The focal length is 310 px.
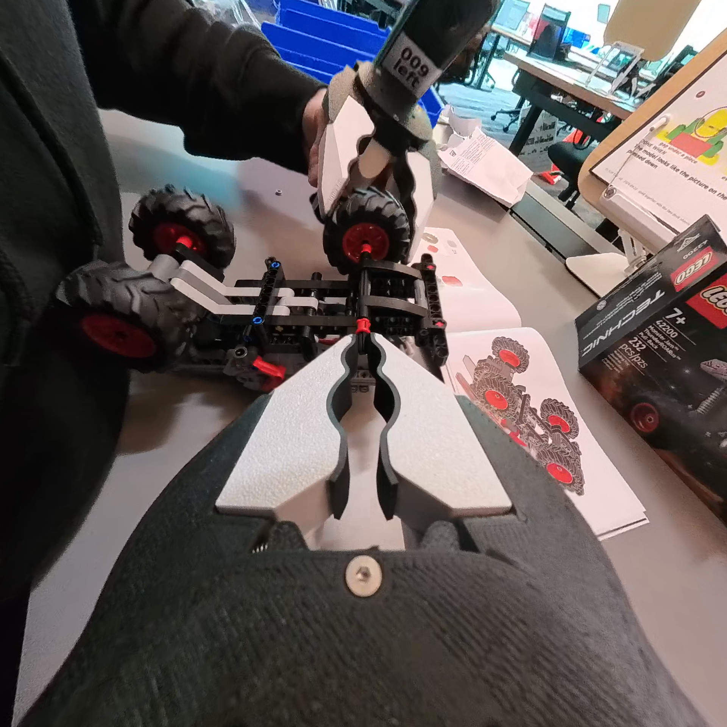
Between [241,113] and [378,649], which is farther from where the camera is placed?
[241,113]

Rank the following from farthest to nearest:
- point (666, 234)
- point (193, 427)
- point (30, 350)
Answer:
point (666, 234)
point (193, 427)
point (30, 350)

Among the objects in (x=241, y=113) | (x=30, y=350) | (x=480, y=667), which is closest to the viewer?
(x=480, y=667)

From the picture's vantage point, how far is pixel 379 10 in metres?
2.792

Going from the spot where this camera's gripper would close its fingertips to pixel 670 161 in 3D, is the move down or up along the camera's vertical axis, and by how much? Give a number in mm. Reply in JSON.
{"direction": "up", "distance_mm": 205}

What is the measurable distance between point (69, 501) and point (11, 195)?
0.137m

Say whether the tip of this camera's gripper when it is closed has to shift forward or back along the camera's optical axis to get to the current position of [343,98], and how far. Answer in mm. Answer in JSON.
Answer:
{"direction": "forward", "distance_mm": 53}

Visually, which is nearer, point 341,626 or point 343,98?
point 341,626

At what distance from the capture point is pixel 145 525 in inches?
2.39

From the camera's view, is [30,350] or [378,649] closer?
[378,649]

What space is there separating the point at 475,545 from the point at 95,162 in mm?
228

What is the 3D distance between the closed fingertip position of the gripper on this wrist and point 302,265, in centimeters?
19.9

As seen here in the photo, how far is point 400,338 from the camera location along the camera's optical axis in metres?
0.184

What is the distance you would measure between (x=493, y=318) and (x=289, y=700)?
0.335m

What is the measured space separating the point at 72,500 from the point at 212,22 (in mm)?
381

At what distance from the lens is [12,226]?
112mm

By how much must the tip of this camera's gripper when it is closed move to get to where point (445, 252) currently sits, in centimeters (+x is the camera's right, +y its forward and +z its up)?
(10.6, 24.2, 12.9)

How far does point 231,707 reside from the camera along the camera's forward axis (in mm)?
38

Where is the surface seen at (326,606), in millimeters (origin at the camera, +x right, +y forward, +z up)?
(-6, 46, -37)

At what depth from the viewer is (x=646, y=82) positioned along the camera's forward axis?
163.9 cm

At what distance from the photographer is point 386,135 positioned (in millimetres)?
237

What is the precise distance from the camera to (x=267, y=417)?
8.6 centimetres

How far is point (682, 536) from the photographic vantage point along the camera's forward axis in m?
0.231

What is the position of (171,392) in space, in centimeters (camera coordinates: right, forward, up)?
(-13.1, 20.9, -2.0)

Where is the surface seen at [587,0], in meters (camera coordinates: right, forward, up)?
(3.050, 4.154, 4.948)

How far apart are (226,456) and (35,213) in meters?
0.134

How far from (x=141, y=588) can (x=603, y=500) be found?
29.5cm
